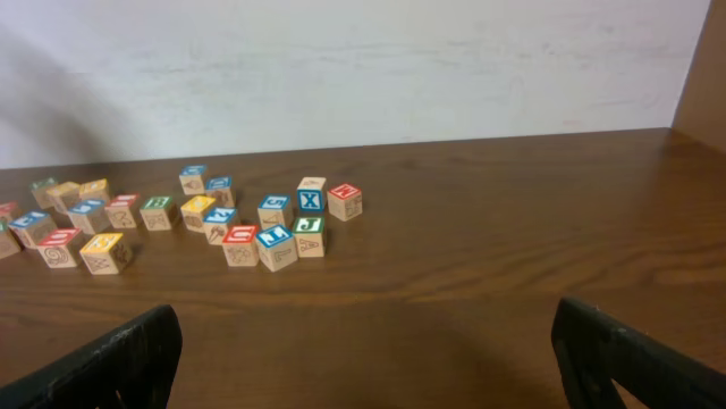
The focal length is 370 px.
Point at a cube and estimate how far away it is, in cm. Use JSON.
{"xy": [107, 255], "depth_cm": 35.9}
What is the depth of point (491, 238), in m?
0.39
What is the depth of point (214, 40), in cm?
52.8
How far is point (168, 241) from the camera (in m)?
0.42
